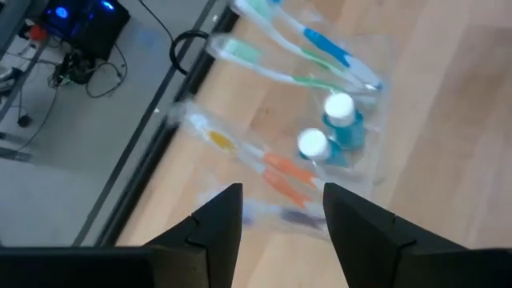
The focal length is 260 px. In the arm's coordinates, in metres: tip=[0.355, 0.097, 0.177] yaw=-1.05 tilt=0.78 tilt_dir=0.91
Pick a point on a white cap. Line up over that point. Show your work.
White cap: pixel (338, 105)
Spot straight below the gripper: (331, 223)
Gap right in the image ≈ 0.025 m
Gap up in the image ≈ 0.081 m
Image right, in the arm's axes = (cos(yaw), sin(yaw)) = (cos(-1.05), sin(-1.05)) = (0.498, -0.867)
Image up, in the arm's axes = (-sin(yaw), cos(yaw)) = (0.867, 0.498)
Move = gap right × image right + gap up × image up = 0.025 × (0.498, -0.867) + 0.081 × (0.867, 0.498) = (0.083, 0.019) m
New position = tip + move = (0.355, 0.097) + (0.083, 0.019) = (0.438, 0.116) m
Distance to move = √(0.083² + 0.019²) = 0.085 m
Already lined up (within 0.02 m)? 0.085 ≥ 0.02, so no
